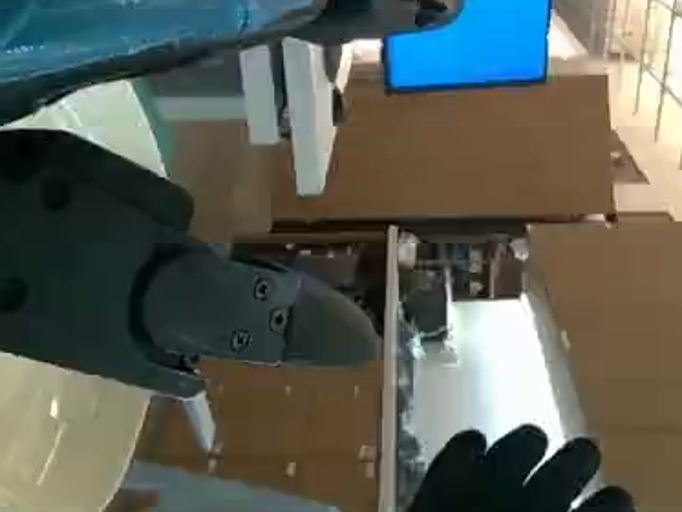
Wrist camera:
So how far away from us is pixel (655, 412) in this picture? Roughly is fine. approx. 94 inches
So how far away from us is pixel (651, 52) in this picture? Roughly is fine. approx. 177 inches
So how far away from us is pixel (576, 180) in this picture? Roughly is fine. approx. 137 inches
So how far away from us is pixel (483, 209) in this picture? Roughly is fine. approx. 138 inches
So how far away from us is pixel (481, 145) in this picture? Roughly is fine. approx. 142 inches
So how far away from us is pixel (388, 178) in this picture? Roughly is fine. approx. 143 inches
